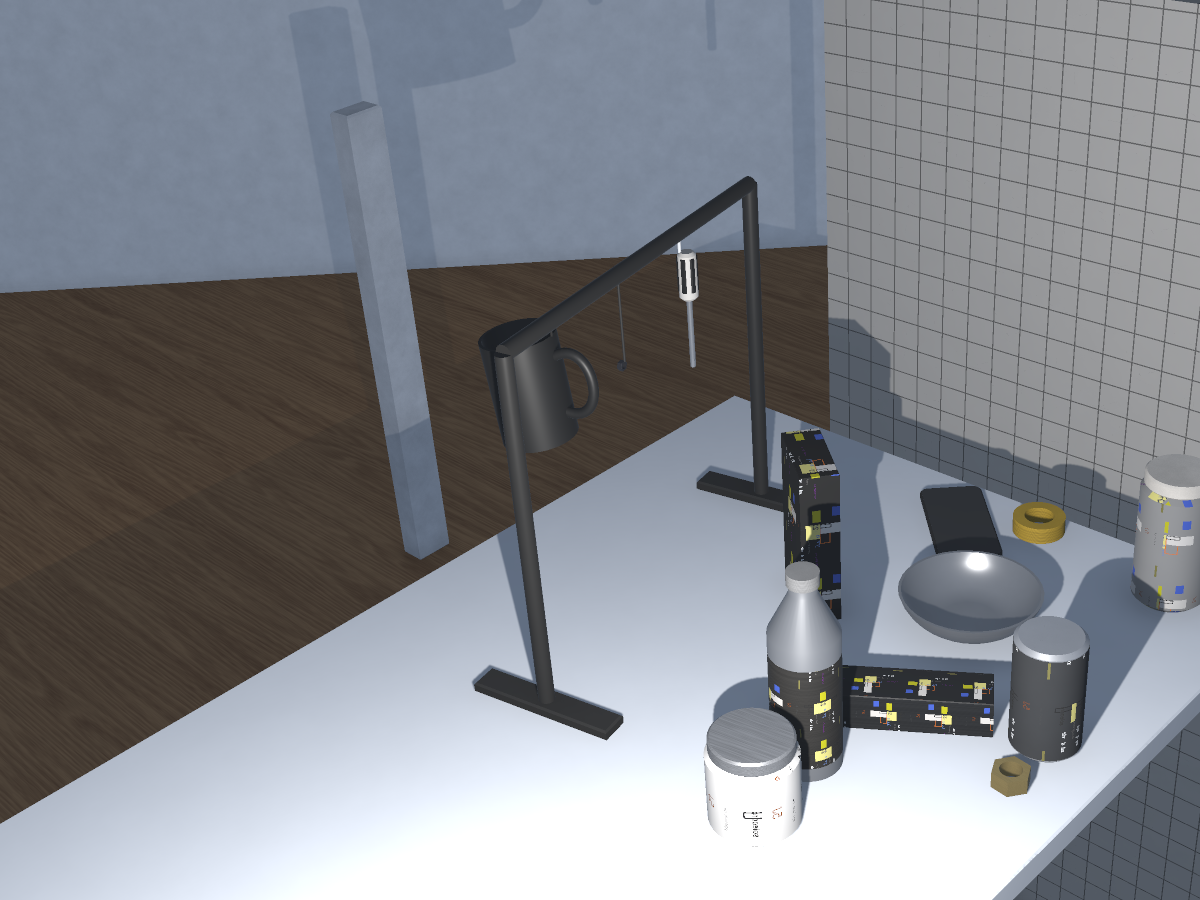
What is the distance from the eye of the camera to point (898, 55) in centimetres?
198.8

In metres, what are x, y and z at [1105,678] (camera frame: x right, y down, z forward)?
(0.490, 0.221, 1.577)

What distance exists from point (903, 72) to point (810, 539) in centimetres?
67.4

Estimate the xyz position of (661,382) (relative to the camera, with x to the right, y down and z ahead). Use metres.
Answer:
(0.152, -0.167, 4.031)

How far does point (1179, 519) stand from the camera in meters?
1.596

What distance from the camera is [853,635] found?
1.669 meters

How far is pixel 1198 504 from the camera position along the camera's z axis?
1.588 metres

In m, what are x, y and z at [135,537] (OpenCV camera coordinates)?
(-1.028, 0.194, 3.603)

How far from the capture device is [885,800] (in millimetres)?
1457

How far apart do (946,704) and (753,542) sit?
38.1 cm

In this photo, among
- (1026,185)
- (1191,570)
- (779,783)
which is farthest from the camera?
(1026,185)

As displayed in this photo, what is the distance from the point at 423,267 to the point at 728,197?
3.182 meters

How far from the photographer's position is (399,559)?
11.277 feet

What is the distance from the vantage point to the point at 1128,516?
202.4cm

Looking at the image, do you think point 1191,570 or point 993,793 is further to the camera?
point 1191,570

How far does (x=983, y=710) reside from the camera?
150.3 cm

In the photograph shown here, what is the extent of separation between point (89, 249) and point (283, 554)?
1.745 m

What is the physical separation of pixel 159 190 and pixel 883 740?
366.2 centimetres

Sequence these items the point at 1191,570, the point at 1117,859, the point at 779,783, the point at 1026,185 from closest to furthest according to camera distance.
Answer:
the point at 779,783 → the point at 1191,570 → the point at 1026,185 → the point at 1117,859

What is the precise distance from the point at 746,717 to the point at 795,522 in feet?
0.967

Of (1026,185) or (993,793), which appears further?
(1026,185)

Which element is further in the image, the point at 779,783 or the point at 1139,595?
the point at 1139,595

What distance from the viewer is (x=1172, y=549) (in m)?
1.615
